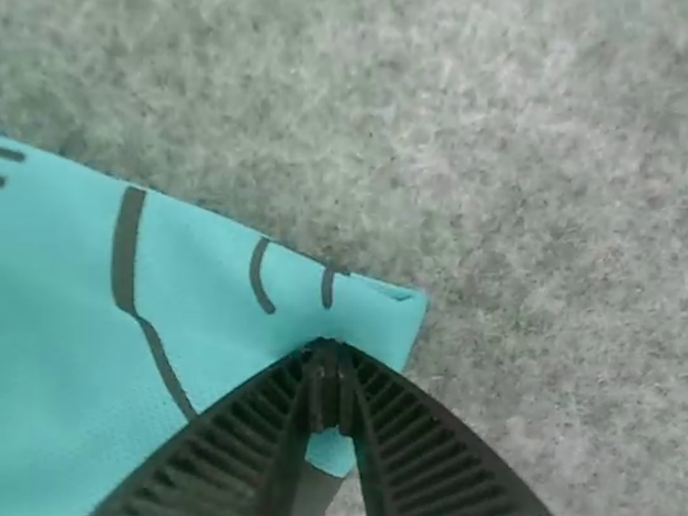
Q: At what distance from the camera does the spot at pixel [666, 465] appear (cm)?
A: 13.0 cm
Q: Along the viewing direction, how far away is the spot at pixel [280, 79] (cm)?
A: 11.4 cm
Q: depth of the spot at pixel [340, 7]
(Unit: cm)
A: 11.1 cm
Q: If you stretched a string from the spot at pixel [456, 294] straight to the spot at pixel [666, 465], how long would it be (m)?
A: 0.066 m
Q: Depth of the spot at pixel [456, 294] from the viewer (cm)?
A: 12.3 cm
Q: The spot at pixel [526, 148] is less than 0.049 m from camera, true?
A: No
